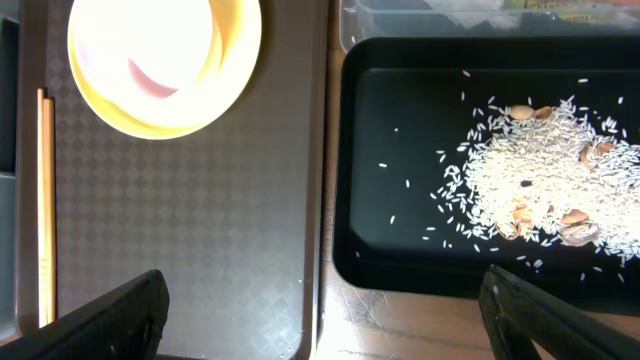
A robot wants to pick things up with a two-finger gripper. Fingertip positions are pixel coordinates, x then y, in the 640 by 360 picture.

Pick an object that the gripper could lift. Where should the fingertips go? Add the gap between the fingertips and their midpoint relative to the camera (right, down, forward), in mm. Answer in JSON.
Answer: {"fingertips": [[332, 271], [359, 248]], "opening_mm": 31, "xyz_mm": [24, 68, 271]}

